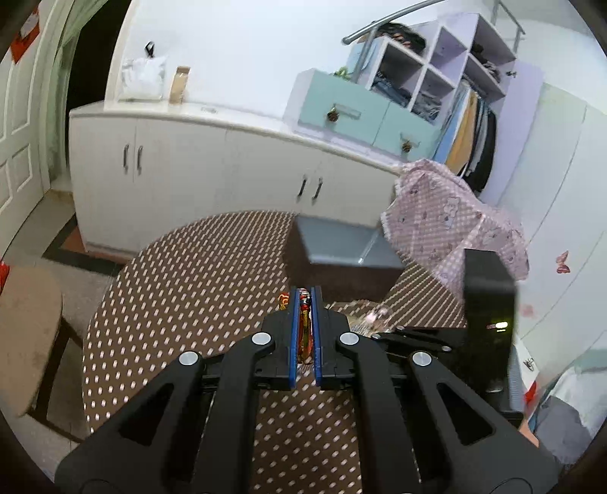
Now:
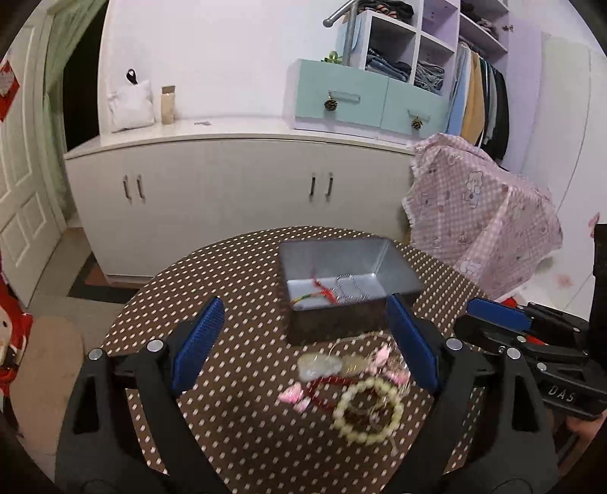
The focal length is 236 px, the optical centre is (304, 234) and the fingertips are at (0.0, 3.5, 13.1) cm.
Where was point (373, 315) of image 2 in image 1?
[362, 290]
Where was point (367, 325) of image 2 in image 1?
[357, 296]
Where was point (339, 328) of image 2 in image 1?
[335, 294]
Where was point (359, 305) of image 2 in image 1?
[357, 273]
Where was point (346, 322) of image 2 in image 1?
[341, 291]
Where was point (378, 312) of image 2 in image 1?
[366, 288]
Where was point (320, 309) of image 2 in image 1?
[330, 267]
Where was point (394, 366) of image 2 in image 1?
[379, 328]
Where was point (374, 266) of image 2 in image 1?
[362, 254]
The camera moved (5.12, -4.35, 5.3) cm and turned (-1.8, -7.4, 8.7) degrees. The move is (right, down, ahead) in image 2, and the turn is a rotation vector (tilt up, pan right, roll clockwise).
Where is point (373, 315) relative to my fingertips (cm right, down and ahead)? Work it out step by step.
Match in image 1: (362, 290)
Lens distortion: too large to triangulate
Estimated depth ~ 22.0 cm
Right of the camera ~ 7.0 cm
Down from the camera ~ 8.2 cm
From the fingertips = (right, down, depth) - fingertips = (7.0, 8.2, 22.0) - (0.0, 3.5, 13.1) = (7.0, 4.7, 8.9) cm
Between the fingers? no
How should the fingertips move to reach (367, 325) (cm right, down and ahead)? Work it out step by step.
Match in image 1: (357, 296)
Lens distortion: too large to triangulate
Estimated depth ~ 22.8 cm
Right of the camera ~ 6.6 cm
Down from the camera ~ 9.5 cm
From the fingertips = (right, down, depth) - fingertips = (6.6, 9.5, 22.8) - (0.0, 3.5, 13.1) = (6.6, 6.0, 9.7) cm
Between the fingers? no
